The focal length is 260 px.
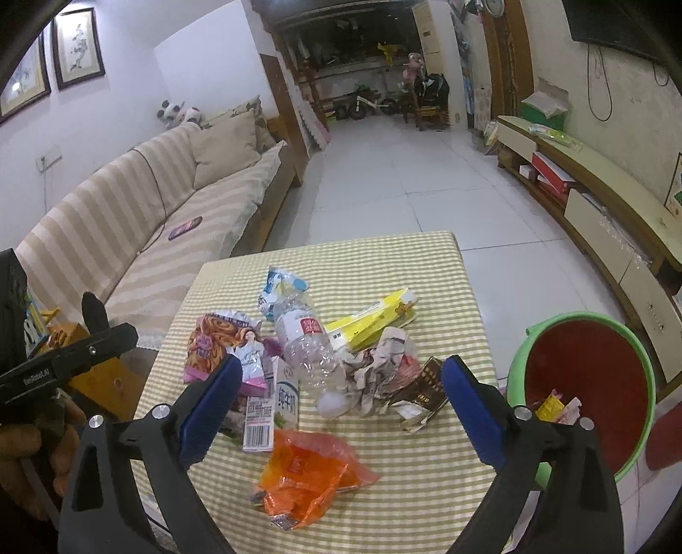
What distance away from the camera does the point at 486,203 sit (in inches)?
49.87

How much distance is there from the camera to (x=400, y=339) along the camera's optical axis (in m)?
0.255

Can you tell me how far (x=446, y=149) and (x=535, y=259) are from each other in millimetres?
1518

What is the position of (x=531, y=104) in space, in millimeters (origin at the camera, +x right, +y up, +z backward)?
(1250, 1201, -1057)

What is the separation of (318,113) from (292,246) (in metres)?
2.697

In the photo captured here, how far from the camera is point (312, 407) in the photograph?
0.286 meters

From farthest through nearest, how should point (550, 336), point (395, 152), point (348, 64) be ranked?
point (348, 64), point (395, 152), point (550, 336)

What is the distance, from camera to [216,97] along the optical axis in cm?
142.9

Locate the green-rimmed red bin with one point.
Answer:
(597,383)

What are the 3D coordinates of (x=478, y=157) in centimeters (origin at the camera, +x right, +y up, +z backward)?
(111.6, 106.5, -175.2)

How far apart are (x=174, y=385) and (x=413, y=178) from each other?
175.5 cm

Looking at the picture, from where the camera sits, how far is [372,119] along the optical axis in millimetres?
3429

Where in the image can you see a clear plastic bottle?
[309, 347]

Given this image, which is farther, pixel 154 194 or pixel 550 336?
pixel 154 194

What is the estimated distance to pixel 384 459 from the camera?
0.227m

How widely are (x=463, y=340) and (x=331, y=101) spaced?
15.184 ft

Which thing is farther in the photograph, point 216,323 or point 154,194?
point 154,194

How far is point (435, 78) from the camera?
2.020 meters

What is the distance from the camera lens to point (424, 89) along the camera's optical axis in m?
2.120
